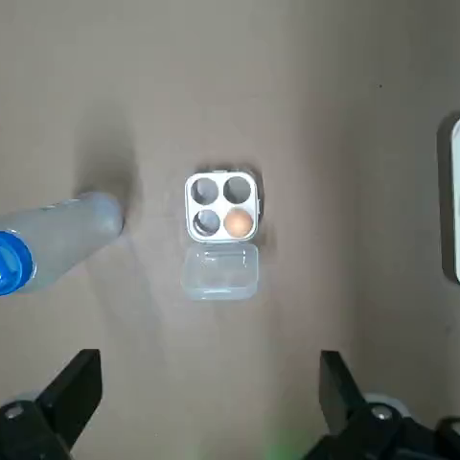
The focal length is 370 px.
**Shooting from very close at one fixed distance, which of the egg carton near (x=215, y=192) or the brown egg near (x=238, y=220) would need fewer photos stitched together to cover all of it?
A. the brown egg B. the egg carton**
A. the brown egg

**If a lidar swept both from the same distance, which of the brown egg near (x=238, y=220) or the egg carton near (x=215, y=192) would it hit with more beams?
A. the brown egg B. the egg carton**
B. the egg carton

